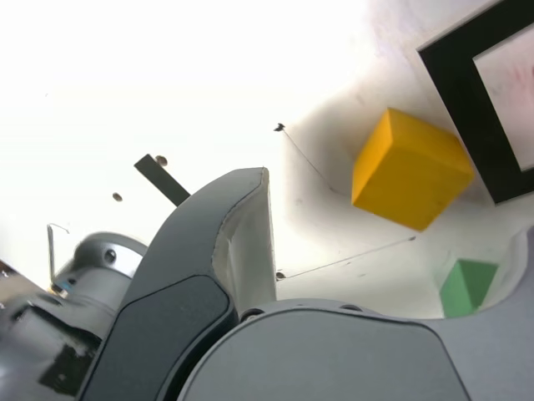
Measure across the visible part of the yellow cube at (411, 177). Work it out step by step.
Actual size ≈ 5.3 cm
Endpoints: (393, 220), (433, 126)
Size in pixels = √((433 - 393)² + (220 - 126)²) = 102 px
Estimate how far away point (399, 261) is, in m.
0.239
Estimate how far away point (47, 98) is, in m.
0.221
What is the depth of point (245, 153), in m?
0.211
